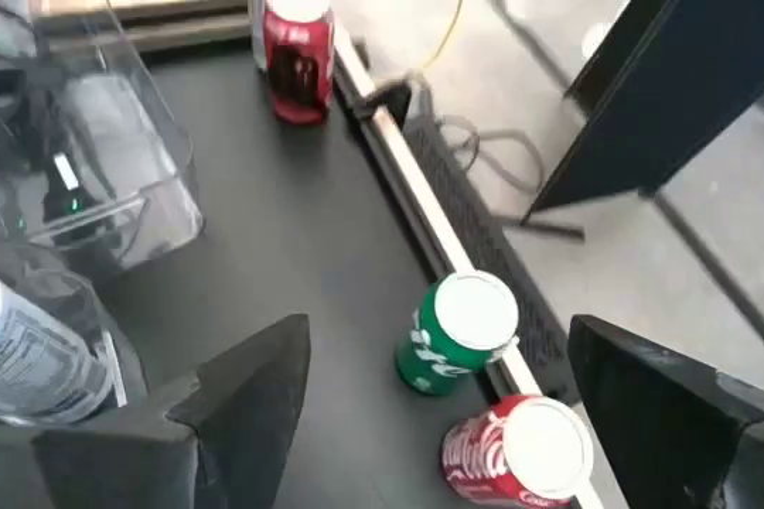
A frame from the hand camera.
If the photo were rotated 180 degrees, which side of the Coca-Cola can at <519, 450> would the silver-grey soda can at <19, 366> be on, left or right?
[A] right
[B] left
[A] right
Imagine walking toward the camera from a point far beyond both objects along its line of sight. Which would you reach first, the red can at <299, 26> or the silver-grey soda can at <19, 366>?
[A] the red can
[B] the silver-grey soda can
[A] the red can
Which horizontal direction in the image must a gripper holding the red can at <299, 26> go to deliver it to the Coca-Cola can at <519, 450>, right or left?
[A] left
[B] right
[B] right
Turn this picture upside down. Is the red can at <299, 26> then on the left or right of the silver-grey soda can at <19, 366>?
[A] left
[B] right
[A] left
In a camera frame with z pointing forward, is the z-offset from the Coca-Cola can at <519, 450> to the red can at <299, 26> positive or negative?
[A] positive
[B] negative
[A] positive
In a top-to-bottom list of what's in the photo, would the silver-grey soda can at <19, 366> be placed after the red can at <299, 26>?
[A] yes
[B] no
[A] yes
